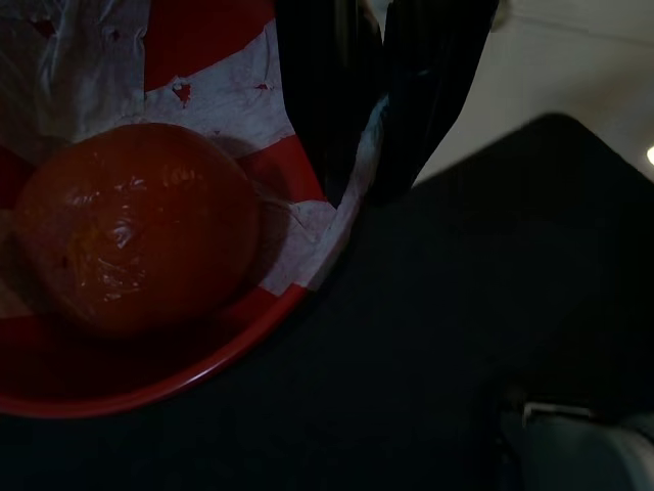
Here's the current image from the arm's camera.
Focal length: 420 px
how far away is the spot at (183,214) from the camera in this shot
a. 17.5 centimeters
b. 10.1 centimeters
b. 10.1 centimeters

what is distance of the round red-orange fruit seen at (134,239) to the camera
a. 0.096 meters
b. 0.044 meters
a. 0.096 meters

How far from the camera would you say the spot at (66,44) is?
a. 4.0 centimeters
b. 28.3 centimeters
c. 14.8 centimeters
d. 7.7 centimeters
c. 14.8 centimeters

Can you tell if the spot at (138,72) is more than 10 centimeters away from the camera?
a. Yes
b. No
a. Yes

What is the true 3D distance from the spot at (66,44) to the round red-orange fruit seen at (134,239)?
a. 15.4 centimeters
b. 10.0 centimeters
b. 10.0 centimeters

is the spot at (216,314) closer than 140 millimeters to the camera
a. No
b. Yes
b. Yes

